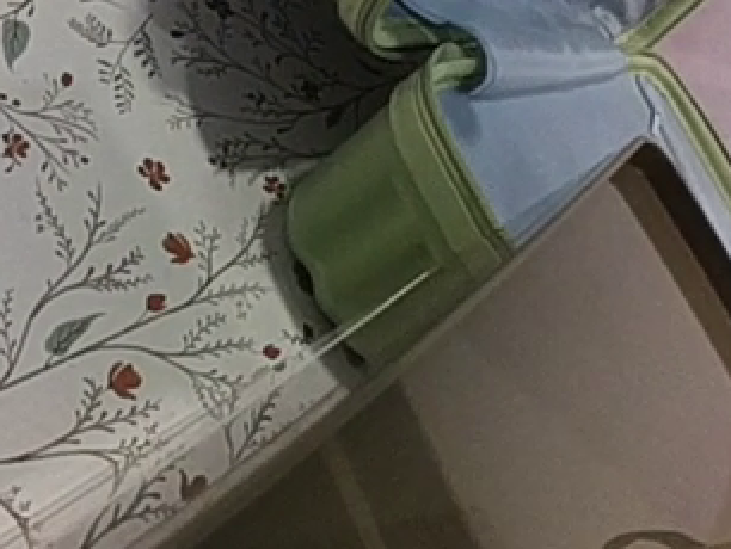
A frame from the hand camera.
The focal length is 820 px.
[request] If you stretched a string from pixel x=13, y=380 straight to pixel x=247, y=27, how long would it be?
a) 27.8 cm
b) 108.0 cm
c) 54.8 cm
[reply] a) 27.8 cm
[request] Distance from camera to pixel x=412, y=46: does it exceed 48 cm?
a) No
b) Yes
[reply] a) No
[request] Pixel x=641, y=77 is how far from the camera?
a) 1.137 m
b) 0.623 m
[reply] b) 0.623 m
